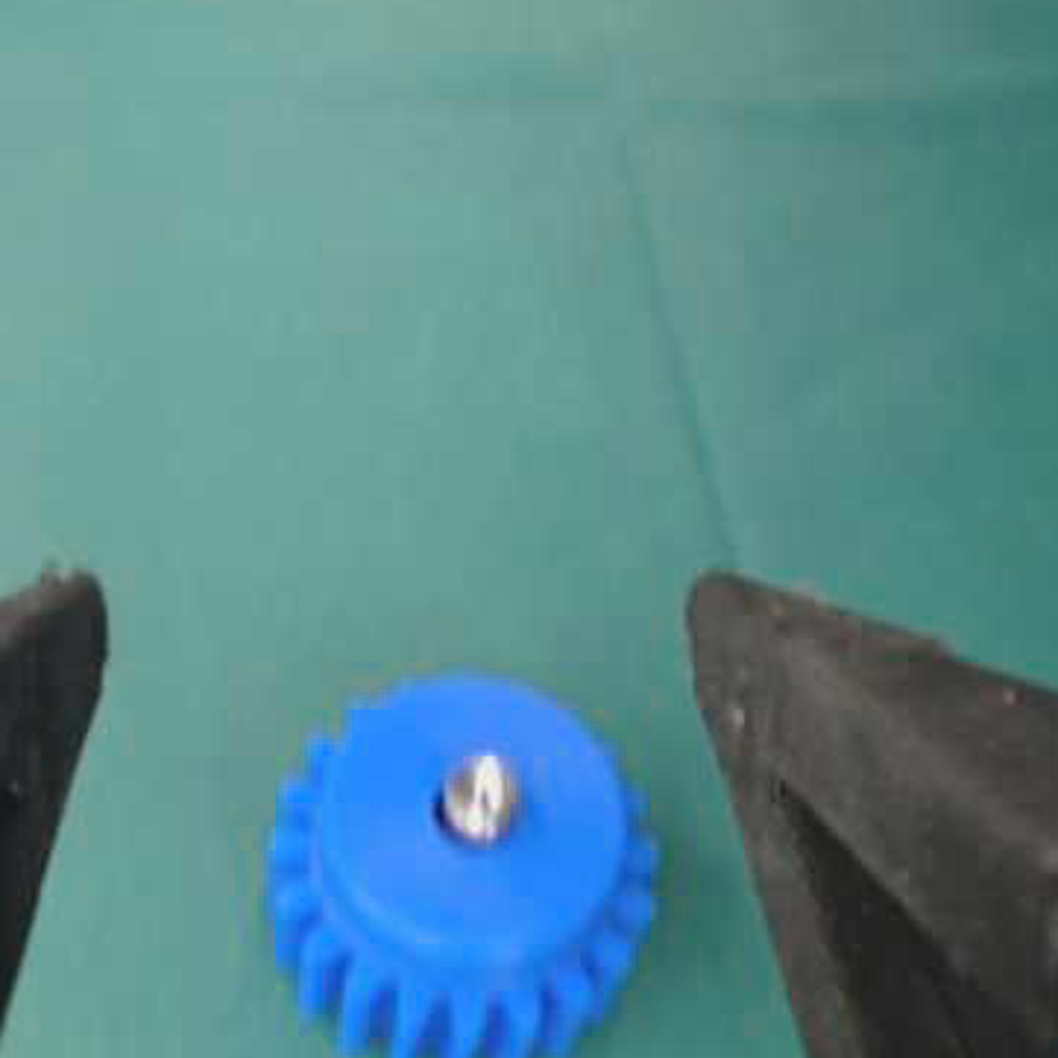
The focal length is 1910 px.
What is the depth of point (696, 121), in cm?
45.0
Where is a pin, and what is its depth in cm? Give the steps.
Location: (479, 795)
Endpoints: (465, 838), (493, 755)
Span in pixels = √((493 - 465)² + (838 - 755)²) = 88 px
True span ≈ 1.5 cm
Depth = focal length × true span / span in pixels = 1910 × 1.5 / 88 = 32.6 cm
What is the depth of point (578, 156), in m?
0.441
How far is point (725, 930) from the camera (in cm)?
34.2
